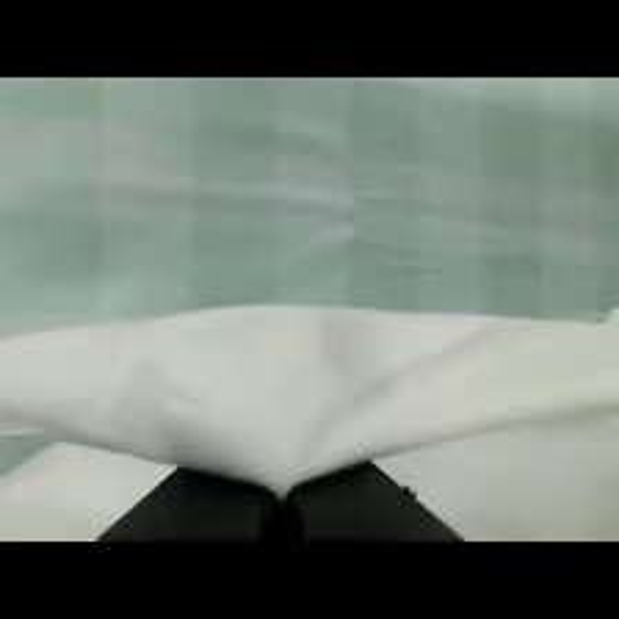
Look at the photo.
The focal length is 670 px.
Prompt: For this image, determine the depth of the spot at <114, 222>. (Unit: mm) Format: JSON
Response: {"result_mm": 282}

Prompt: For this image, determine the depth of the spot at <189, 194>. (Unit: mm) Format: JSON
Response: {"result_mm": 293}

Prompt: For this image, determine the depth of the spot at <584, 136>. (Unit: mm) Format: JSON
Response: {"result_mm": 370}

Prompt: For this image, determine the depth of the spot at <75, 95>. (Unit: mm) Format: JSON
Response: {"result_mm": 278}

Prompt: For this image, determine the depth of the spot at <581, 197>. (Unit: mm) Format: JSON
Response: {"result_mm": 368}

